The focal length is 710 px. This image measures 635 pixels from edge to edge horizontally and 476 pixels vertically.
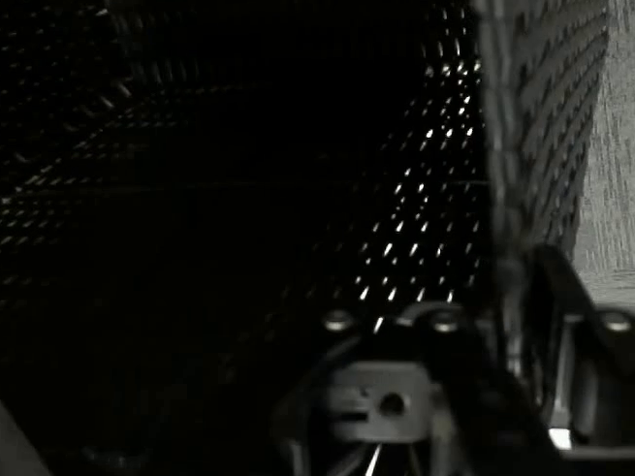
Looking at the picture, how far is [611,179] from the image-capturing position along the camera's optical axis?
1350mm

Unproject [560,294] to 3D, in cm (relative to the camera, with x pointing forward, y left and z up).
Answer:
(14.2, -5.0, -1.2)

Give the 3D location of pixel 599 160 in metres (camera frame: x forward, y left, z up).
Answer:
(1.338, -0.551, 0.152)

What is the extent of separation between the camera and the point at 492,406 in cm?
9.5

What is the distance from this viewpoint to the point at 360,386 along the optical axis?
11.4 cm

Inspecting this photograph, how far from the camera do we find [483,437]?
0.295ft

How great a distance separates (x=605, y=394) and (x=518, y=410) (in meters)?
0.031

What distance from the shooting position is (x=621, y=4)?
117.6 centimetres

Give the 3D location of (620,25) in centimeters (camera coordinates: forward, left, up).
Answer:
(119.3, -53.2, 37.3)

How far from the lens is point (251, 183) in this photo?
381 millimetres

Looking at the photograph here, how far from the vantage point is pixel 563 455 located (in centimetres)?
8.7

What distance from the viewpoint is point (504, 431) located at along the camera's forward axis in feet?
0.296

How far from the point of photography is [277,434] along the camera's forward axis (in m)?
0.099
